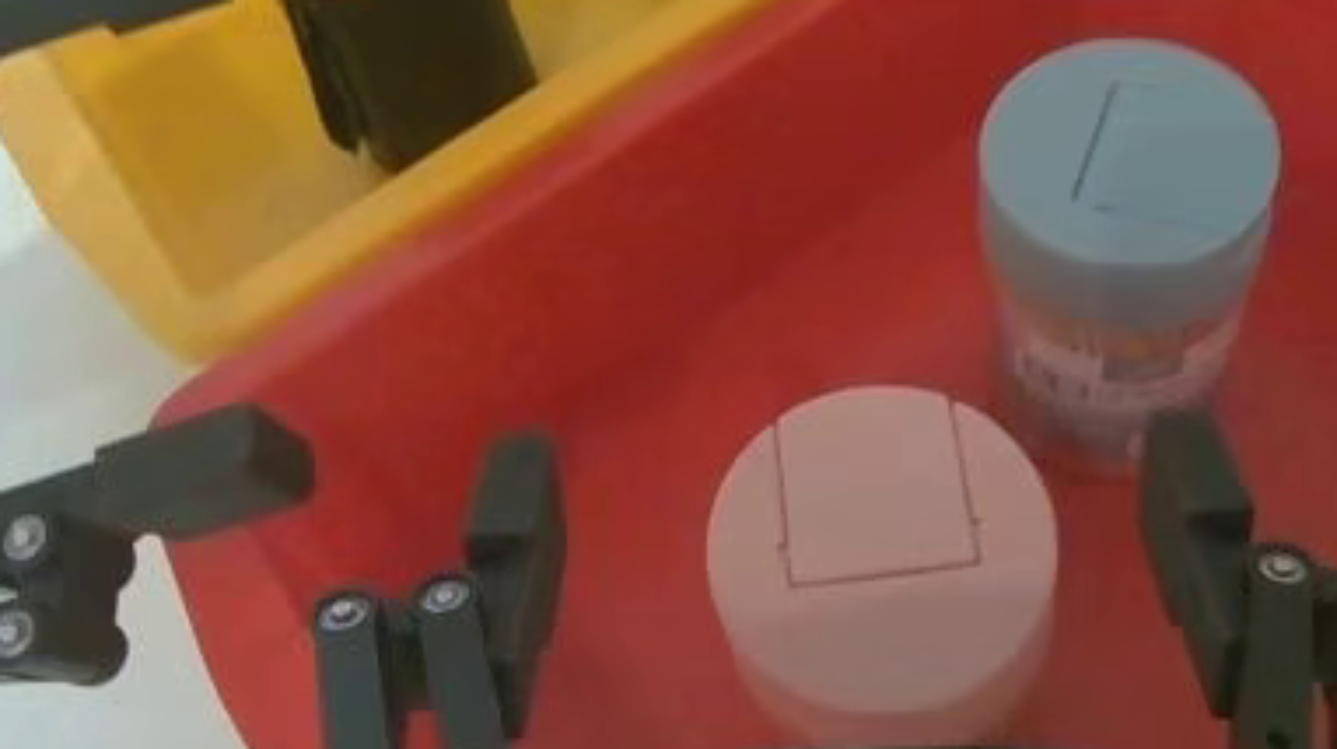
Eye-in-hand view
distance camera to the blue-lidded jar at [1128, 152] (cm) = 22.6
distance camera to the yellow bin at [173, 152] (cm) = 35.0
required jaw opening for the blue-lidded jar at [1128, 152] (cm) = 4.3
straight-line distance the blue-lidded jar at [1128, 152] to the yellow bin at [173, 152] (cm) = 24.7
